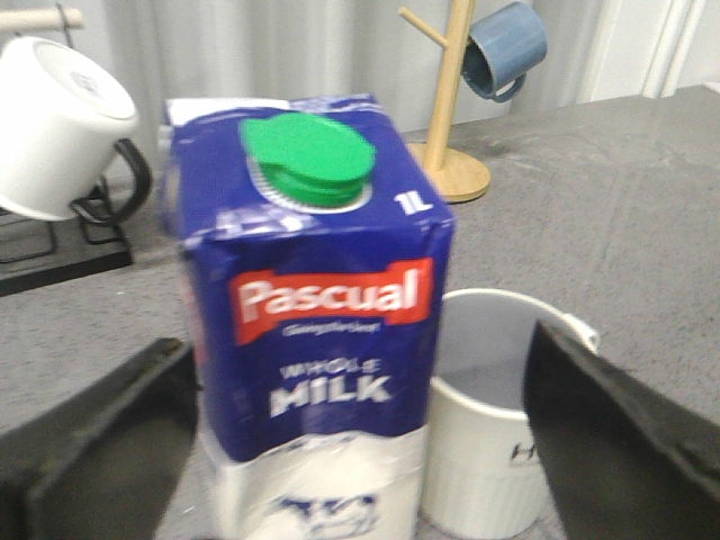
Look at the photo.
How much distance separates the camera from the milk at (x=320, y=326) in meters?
0.156 metres
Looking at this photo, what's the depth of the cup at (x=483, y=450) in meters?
0.227 metres
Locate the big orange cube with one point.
not found
